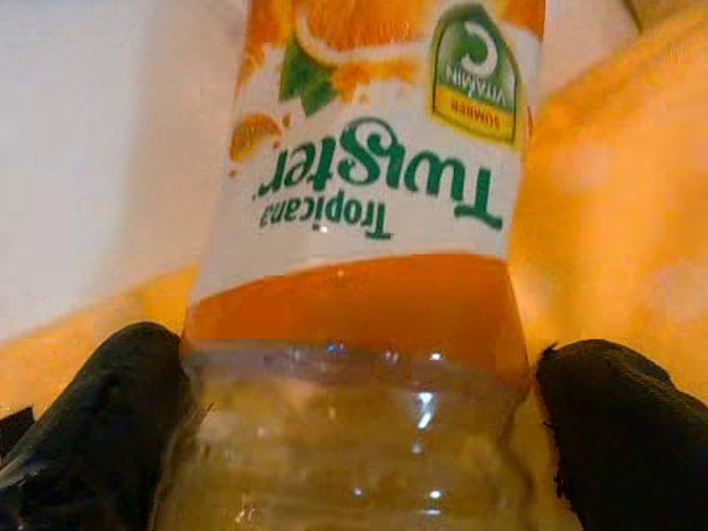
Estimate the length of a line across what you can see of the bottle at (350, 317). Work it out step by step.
Actual span ≈ 5.1 cm
Opposite edges: (188, 315), (518, 320)
Span in the image = sqrt((518 - 188)^2 + (320 - 315)^2) = 330 px
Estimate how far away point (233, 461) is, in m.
0.075
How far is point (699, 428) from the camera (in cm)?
6.6
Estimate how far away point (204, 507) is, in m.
0.075
